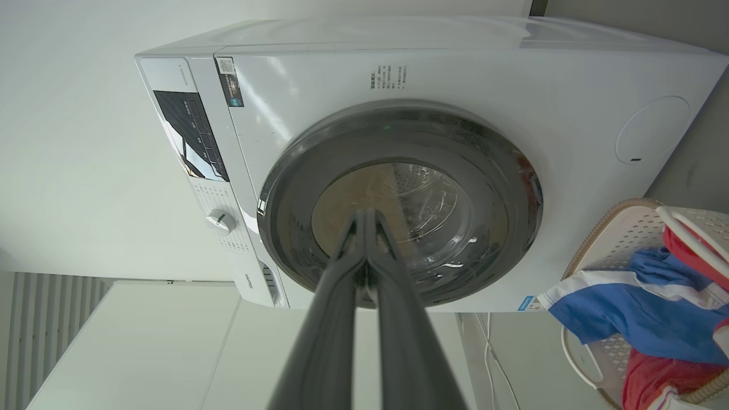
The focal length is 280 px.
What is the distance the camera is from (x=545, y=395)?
822 millimetres

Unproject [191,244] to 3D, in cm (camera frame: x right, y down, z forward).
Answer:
(-87.7, 22.1, 143.3)

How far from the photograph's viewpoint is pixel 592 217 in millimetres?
514

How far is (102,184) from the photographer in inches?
47.48

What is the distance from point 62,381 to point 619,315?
78.40 inches

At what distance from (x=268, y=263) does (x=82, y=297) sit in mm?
2084

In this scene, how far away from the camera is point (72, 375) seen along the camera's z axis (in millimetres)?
1178

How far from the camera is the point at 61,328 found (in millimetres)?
1833

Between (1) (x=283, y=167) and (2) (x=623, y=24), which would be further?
(2) (x=623, y=24)

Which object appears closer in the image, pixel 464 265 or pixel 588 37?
pixel 588 37

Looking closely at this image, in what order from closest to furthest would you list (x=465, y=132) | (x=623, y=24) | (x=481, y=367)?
(x=465, y=132) < (x=623, y=24) < (x=481, y=367)

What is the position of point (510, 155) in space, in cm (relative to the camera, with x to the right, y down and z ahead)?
(20.6, -6.3, 38.8)

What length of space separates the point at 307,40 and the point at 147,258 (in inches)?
64.85

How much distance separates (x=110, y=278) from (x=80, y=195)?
0.702 metres

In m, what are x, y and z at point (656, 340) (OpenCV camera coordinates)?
(0.425, 0.202, 0.380)

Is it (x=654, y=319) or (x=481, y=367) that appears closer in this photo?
(x=654, y=319)

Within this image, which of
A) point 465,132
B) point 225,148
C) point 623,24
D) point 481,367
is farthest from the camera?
point 481,367

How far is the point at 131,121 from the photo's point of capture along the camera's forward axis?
3.352 feet

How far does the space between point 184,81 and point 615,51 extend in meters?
0.579

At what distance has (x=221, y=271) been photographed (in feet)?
5.141

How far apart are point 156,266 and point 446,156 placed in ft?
5.803

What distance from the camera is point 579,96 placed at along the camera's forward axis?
1.252 ft

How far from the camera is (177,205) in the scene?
4.176 feet
